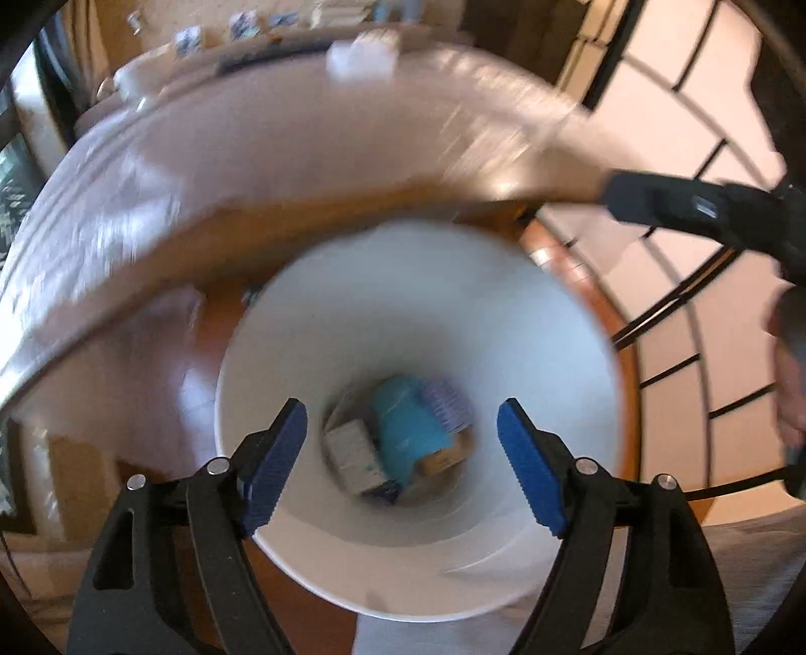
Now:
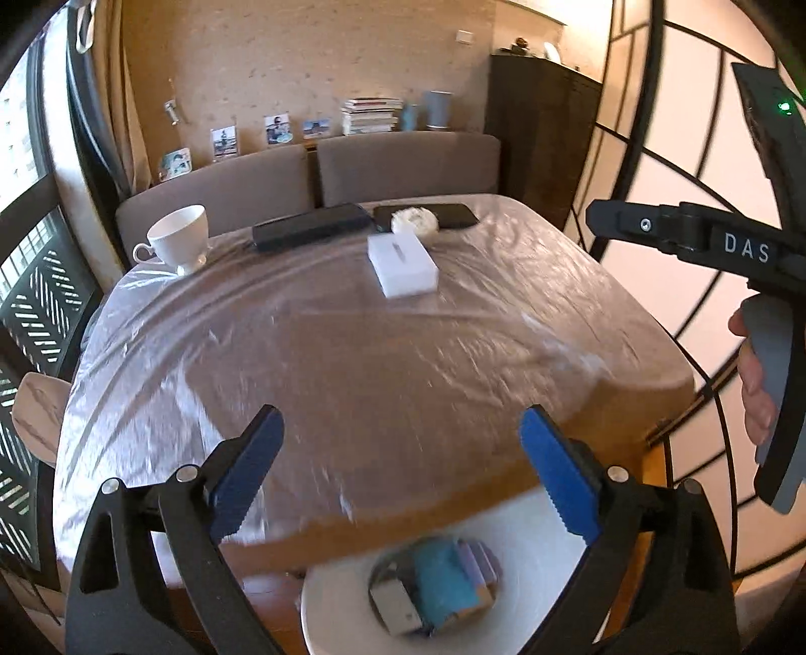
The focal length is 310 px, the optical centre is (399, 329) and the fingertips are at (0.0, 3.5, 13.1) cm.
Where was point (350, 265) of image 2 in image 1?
[307, 71]
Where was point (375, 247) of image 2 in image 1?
[332, 56]
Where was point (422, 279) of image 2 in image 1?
[377, 68]
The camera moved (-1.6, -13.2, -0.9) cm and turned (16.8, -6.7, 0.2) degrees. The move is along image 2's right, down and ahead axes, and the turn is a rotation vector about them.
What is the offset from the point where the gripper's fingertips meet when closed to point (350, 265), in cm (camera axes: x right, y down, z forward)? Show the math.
Same point in image 1: (307, 71)
Lens distortion: too large to triangulate
Estimated depth ≈ 32.9 cm
Right of the camera ≈ -5.3 cm
Down from the camera ≈ -7.0 cm
Offset = (right, down, depth) - fingertips = (-5.3, -7.0, 32.9) - (0.0, 3.5, 13.1) = (-5.3, -10.5, 19.8) cm
Is that point where the fingertips would close? no
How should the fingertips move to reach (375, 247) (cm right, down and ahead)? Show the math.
Same point in image 1: (332, 56)
Lens distortion: too large to triangulate
Estimated depth ≈ 31.3 cm
Right of the camera ≈ -2.6 cm
Down from the camera ≈ -8.6 cm
Offset = (right, down, depth) - fingertips = (-2.6, -8.6, 31.3) - (0.0, 3.5, 13.1) = (-2.6, -12.1, 18.2) cm
Is that point where the fingertips would close? no
